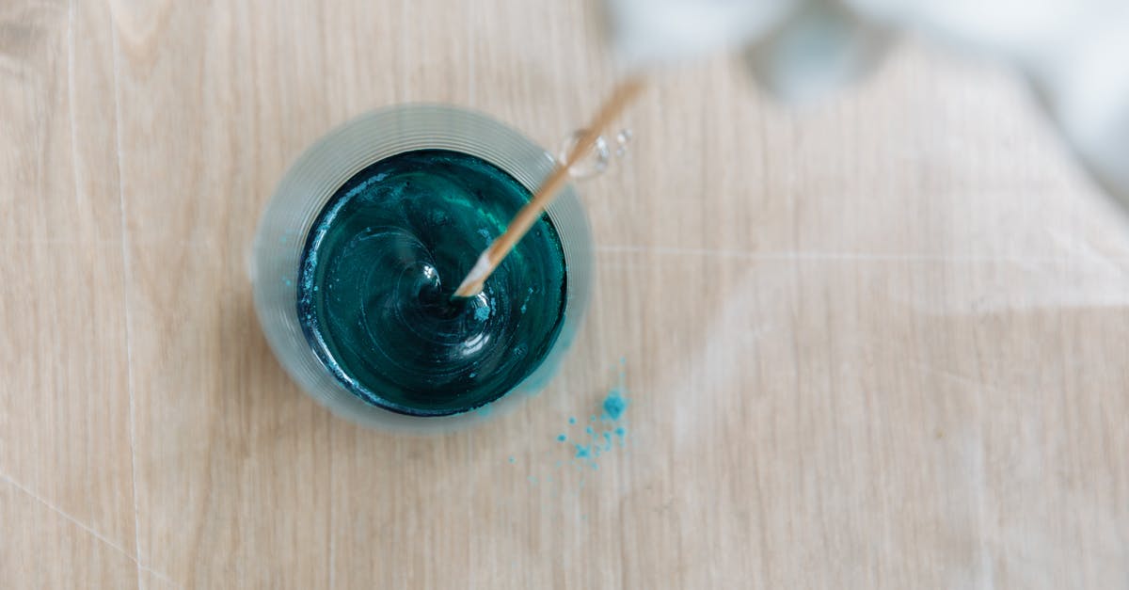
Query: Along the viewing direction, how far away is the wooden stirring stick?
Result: About 0.270 m
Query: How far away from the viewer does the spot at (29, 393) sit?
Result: About 0.339 m
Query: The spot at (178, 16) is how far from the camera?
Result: About 0.340 m
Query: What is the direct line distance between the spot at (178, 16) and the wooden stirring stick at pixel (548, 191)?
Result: About 0.125 m
